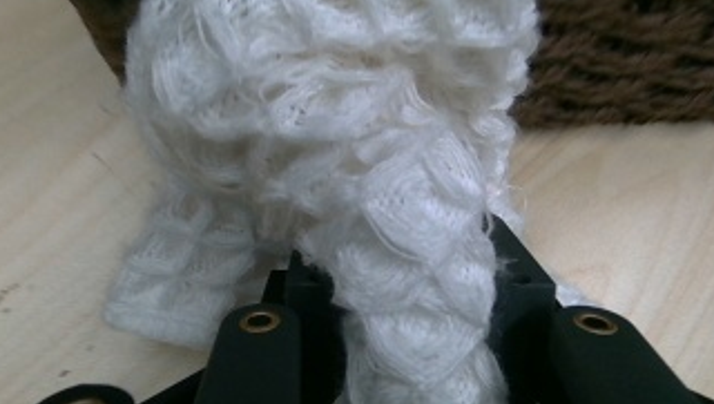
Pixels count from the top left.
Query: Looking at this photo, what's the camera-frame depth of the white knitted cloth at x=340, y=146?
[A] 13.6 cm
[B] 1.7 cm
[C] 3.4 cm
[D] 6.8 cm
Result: D
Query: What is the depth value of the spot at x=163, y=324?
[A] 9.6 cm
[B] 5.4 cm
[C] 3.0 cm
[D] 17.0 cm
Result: A
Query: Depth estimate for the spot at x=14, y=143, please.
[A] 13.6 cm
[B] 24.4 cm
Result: A
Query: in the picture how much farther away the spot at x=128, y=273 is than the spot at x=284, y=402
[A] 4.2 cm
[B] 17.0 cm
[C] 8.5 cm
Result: A
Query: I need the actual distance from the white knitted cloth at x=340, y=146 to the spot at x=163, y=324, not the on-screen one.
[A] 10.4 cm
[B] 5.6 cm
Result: B
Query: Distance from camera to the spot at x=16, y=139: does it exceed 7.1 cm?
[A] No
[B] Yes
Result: B
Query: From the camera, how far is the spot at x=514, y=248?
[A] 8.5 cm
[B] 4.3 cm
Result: A
